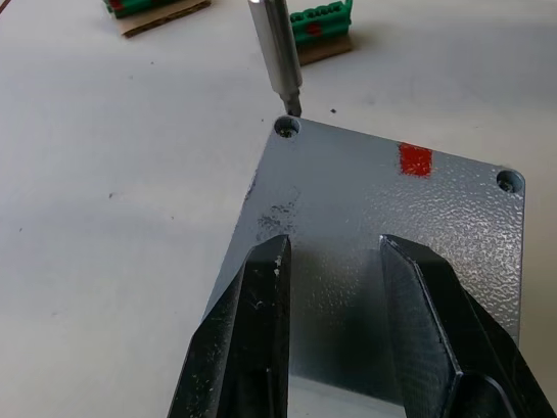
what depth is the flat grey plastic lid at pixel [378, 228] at 106 mm.
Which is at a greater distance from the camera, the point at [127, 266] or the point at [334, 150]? The point at [127, 266].
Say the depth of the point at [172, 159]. 182 mm.
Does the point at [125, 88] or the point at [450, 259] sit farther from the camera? The point at [125, 88].
